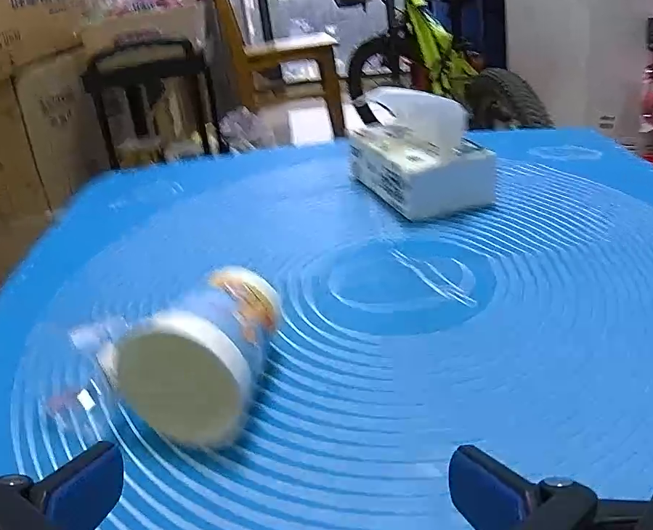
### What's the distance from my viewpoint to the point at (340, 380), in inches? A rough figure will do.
That's 11 inches.

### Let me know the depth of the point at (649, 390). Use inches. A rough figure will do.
I'd say 10 inches.

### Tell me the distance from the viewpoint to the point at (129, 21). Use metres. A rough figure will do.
About 0.77 metres from the camera.

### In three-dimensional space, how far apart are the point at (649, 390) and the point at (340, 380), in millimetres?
My estimate is 173 millimetres.

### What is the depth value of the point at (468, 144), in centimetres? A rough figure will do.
Approximately 45 centimetres.

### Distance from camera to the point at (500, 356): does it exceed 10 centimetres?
Yes.

